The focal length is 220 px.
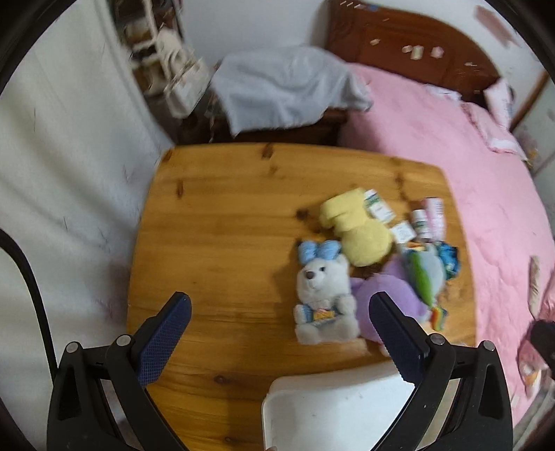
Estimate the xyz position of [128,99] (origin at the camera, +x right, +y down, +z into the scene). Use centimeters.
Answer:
(-35.7, -30.7, 35.7)

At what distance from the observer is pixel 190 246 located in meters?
0.316

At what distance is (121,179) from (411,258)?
0.587 m

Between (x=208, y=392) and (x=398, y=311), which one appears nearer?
(x=398, y=311)

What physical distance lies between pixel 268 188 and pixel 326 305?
21.4cm

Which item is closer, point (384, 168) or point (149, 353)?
point (149, 353)

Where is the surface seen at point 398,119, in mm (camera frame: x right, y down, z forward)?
(453, -401, 640)

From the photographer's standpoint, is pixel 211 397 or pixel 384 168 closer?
pixel 211 397

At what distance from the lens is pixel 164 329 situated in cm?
8.0

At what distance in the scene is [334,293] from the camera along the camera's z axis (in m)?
0.237

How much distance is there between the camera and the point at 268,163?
38.6 cm

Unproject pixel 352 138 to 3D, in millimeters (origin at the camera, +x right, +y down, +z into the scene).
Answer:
(277, -324, 715)

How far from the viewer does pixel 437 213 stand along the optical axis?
31.6 cm

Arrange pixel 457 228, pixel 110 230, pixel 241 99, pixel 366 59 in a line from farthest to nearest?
pixel 366 59
pixel 241 99
pixel 110 230
pixel 457 228

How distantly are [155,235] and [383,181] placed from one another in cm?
43.0

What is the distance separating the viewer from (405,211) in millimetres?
354

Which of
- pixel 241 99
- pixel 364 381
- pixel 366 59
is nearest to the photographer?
pixel 364 381

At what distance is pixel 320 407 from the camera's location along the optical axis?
0.220 meters

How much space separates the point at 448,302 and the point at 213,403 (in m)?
0.429

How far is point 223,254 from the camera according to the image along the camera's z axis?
313 millimetres

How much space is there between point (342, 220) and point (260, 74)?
25.31 inches

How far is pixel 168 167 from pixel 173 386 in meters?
0.392

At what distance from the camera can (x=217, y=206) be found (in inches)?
13.59
